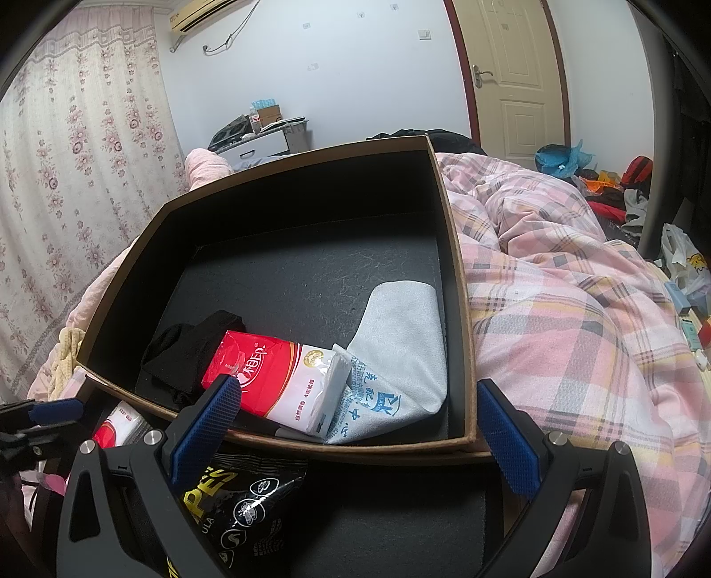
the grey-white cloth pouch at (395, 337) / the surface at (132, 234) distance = 1915 mm.
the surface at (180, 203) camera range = 286 mm.
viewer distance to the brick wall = Not in this picture.
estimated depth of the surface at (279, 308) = 244 mm.
